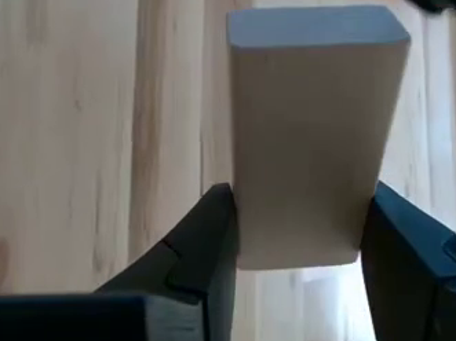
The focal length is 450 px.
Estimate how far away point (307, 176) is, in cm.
9.3
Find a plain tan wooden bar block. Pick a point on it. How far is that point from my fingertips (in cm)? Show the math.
Where the fingertips would meet: at (295, 201), depth ≈ 10.9 cm
Plain tan wooden bar block: at (317, 57), depth ≈ 7.5 cm
Forward = object depth - fingertip depth = 7.5 - 10.9 = -3.4 cm
Right of the fingertips ≈ 0.1 cm
Down from the fingertips ≈ -3.0 cm
Distance = sqrt(forward^2 + right^2 + down^2) = sqrt((-3.4)^2 + 0.1^2 + (-3.0)^2) = 4.5 cm
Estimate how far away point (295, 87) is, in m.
0.079
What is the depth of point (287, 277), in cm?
31.3
